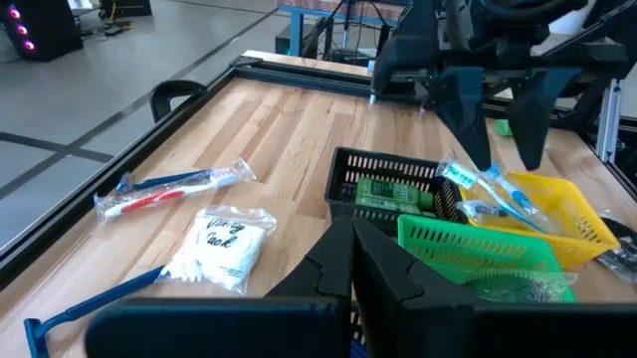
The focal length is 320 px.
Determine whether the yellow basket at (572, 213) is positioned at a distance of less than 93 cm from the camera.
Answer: yep
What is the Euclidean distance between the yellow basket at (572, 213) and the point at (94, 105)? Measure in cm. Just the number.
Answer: 276.5
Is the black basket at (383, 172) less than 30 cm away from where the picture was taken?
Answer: nope
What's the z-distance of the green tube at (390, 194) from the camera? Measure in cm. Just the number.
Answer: 41.2
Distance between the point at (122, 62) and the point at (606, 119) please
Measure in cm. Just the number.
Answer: 346.2
